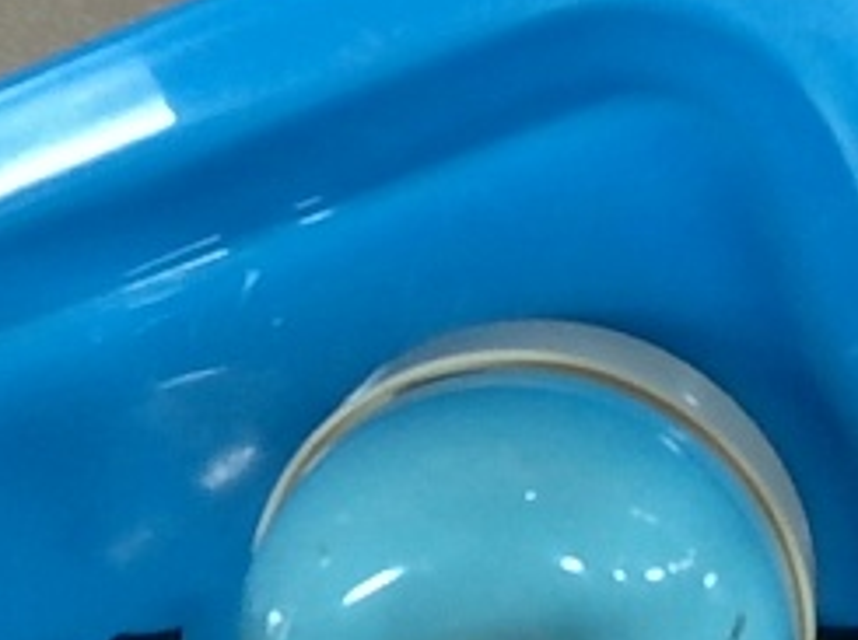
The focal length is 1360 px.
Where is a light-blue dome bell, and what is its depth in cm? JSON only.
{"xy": [527, 634], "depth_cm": 11.6}
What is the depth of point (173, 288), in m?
0.161
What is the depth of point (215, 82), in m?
0.127
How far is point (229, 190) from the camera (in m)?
0.143
